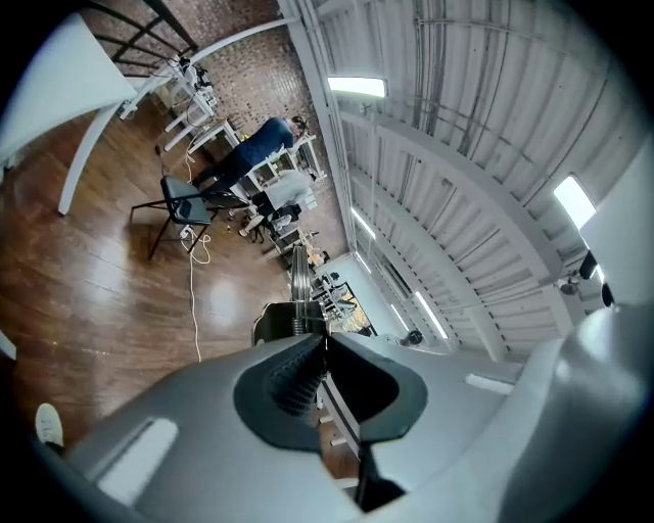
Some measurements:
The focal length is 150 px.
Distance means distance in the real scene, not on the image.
I'm wondering how far point x=377, y=267 is from point x=463, y=321. Round it. -> Approx. 3.2 m
I'm wondering how far point x=440, y=272 is from point x=241, y=232. Round it. -> Approx. 3.6 m
I'm wondering how far point x=401, y=237 is from point x=468, y=267. Round it. -> Approx. 2.0 m
Estimate the camera's range to point x=377, y=267. Round it. -> Approx. 5.5 m
2 m: is point x=401, y=237 farther than that from the camera? Yes or no? -> Yes
Find the distance between point x=463, y=321 and the camera. Round it. -> Approx. 2.7 m
